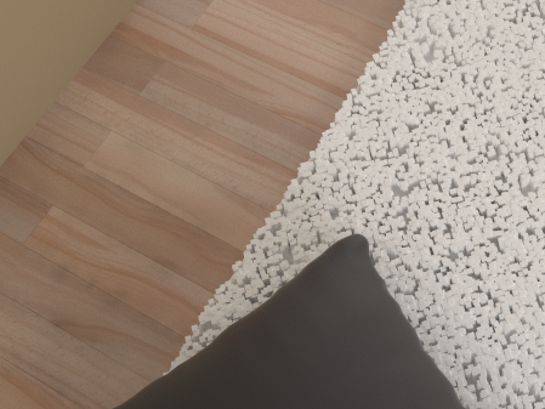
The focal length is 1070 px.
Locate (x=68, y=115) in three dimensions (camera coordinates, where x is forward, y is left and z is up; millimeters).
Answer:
(2081, 383, 171)

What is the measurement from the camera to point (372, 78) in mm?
1969

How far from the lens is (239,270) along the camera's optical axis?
72.6 inches

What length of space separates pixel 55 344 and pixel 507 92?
34.8 inches

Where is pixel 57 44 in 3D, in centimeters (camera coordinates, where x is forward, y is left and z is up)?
(203, 40, 30)

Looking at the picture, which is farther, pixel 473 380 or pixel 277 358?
pixel 473 380

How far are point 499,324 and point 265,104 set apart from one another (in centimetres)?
61

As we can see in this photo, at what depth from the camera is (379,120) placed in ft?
6.31

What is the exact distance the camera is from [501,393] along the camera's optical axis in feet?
5.47

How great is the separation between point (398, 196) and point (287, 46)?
0.39 meters

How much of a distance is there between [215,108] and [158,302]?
38 cm

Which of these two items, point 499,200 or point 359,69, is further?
point 359,69

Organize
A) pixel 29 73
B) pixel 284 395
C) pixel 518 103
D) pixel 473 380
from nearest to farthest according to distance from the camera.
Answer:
pixel 284 395 < pixel 473 380 < pixel 518 103 < pixel 29 73

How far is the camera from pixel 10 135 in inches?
80.3

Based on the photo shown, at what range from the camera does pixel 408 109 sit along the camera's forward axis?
75.2 inches

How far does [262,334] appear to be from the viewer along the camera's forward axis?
5.29 ft

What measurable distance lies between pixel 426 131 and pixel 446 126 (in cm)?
4

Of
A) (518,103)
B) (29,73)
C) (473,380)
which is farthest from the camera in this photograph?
(29,73)

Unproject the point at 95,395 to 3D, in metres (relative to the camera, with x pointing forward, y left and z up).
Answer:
(1.84, 0.28, -0.30)

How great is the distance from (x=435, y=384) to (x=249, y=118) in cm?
67

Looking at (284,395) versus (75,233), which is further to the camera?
(75,233)

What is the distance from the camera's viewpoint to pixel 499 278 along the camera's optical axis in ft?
5.74

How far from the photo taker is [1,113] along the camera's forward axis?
6.53ft
